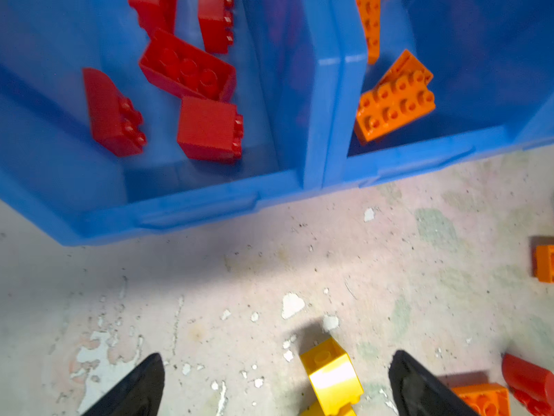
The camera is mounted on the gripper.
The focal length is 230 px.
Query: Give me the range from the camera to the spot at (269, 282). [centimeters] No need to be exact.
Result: It's roughly 19 centimeters from the lens.
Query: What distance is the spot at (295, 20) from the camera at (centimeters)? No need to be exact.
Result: It's about 11 centimeters away.
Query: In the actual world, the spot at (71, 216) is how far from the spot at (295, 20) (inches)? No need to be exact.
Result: My estimate is 6 inches.
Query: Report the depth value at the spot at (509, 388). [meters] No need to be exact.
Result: I'd estimate 0.20 meters.
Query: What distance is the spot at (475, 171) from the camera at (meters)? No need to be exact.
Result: Somewhere near 0.22 meters.
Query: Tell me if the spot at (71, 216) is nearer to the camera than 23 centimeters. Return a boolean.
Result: true
